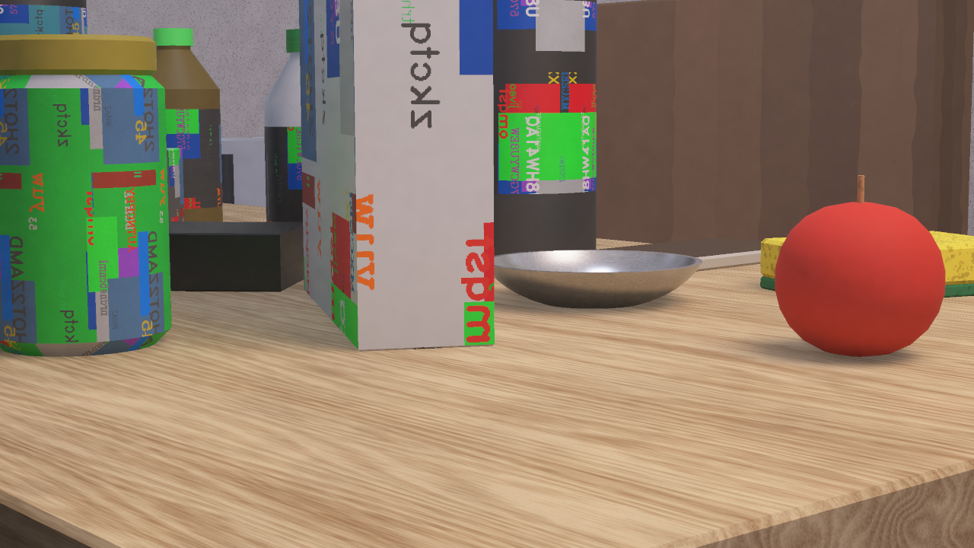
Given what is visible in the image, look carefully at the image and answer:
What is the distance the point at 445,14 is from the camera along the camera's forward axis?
58.7 centimetres

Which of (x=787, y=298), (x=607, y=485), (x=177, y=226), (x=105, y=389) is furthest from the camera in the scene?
(x=177, y=226)

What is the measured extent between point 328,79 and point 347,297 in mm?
101

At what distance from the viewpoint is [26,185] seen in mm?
574

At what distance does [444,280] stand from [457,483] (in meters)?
0.214

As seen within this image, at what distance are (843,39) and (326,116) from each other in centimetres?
169.7

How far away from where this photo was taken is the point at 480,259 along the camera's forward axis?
0.601 m

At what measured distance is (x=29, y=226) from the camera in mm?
576

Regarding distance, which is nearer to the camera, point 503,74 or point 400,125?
point 400,125

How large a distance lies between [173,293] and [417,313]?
0.730 feet

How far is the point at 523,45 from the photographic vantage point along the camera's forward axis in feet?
2.989

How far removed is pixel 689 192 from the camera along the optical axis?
2490 mm

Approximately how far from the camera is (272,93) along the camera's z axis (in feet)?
2.897

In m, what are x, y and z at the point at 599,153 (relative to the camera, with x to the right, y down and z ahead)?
(0.193, -0.208, 2.643)

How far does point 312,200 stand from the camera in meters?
0.733

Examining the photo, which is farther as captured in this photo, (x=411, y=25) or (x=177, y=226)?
(x=177, y=226)

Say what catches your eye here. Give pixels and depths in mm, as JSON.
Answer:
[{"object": "bowl", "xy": [593, 284], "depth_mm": 686}]

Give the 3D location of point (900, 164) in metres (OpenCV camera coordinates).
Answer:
(0.587, -0.156, 2.178)
